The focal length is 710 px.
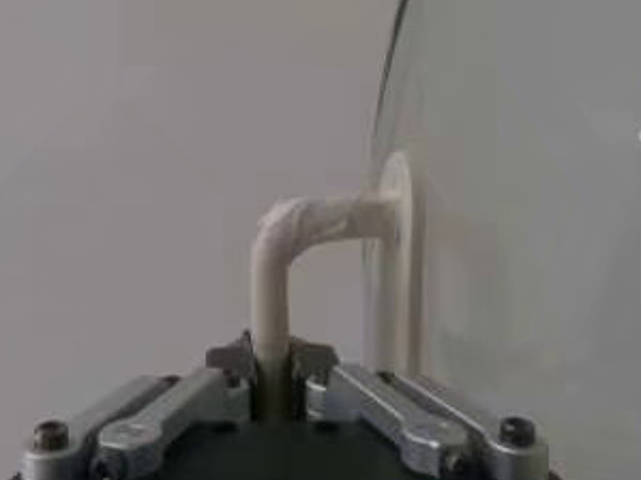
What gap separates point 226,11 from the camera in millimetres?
489

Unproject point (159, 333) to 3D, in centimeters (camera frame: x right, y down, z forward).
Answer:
(-11.5, 6.6, 49.8)

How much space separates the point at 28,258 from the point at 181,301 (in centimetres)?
12.0

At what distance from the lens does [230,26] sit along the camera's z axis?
0.489 metres

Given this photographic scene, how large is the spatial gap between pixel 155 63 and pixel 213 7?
0.189 feet

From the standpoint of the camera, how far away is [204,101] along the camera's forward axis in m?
0.492

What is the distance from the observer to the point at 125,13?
1.624 ft

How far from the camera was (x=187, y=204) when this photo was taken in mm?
494

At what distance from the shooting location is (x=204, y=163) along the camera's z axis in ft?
1.617

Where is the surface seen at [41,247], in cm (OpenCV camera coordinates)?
(-20.6, 0.6, 50.1)

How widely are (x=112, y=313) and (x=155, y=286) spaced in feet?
0.126

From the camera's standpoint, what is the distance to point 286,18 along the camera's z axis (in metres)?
0.486

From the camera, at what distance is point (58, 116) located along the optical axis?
0.499 meters

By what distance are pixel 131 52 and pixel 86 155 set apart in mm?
82

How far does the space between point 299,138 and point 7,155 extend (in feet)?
0.720

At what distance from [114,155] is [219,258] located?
0.108 m

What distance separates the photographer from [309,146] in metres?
0.487

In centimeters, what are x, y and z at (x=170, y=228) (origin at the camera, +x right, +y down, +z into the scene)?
(-10.8, -0.8, 49.6)
